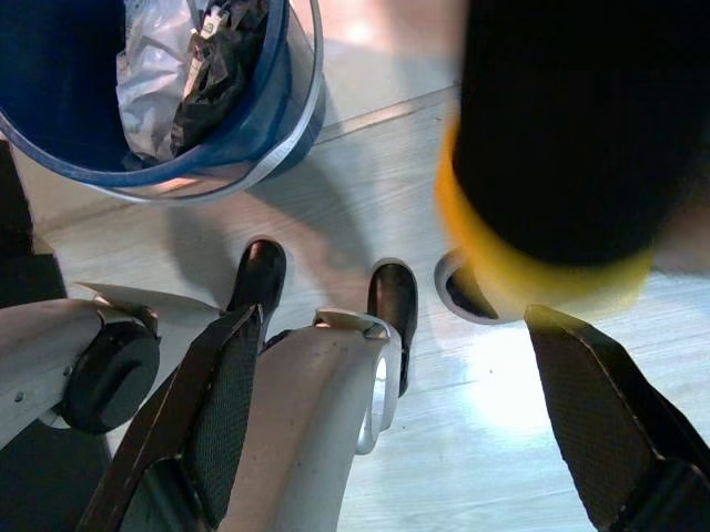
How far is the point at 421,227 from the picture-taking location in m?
0.620

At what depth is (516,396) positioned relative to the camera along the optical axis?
0.638 metres

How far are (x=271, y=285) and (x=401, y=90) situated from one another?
32.9 centimetres

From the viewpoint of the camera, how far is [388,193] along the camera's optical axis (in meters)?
0.624

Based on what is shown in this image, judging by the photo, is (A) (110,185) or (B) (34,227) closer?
(A) (110,185)

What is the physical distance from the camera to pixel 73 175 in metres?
0.363

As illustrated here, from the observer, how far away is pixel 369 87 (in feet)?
2.020

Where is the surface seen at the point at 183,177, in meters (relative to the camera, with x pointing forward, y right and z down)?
(0.390, -0.149, -0.071)

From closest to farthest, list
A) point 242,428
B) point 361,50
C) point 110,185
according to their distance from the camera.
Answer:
point 242,428
point 110,185
point 361,50

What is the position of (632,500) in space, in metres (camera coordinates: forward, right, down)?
(0.071, 0.044, 0.038)

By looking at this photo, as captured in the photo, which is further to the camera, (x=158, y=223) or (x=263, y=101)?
(x=158, y=223)

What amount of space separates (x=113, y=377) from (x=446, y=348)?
1.433 feet

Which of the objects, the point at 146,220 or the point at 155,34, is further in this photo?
the point at 146,220

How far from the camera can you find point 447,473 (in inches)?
25.60

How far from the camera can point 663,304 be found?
1.953ft

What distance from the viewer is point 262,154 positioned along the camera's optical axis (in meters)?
0.476

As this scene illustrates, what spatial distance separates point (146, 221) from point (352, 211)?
0.312 meters

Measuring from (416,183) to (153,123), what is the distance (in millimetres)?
333

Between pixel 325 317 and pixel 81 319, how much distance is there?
0.194 meters

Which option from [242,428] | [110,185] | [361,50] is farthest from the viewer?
[361,50]

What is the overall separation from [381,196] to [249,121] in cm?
28.3

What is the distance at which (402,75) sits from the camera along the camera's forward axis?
2.003 ft

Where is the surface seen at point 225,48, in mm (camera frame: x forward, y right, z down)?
(365, -105, -173)
